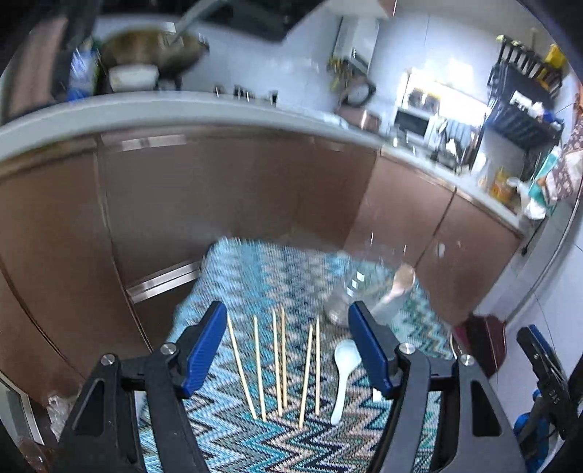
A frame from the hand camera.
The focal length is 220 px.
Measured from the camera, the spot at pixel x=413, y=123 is 125.0 cm away.
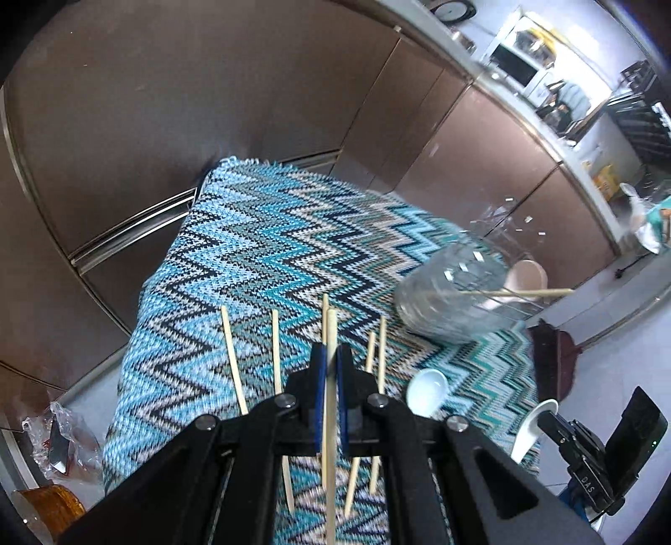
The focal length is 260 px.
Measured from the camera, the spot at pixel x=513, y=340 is 36.6 cm away.
